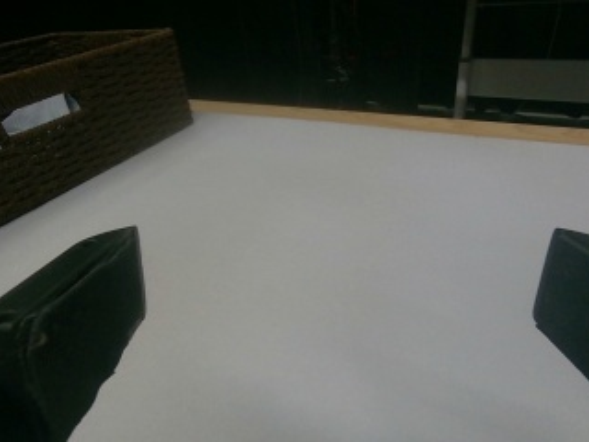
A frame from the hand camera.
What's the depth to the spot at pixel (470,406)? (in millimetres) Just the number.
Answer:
183
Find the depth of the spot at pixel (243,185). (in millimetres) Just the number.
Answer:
384
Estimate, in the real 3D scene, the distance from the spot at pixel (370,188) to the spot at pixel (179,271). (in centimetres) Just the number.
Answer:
17.6
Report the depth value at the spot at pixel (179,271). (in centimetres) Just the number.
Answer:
28.7
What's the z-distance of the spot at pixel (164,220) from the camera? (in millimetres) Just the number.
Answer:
348
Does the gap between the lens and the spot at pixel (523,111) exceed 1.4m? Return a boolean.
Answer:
true
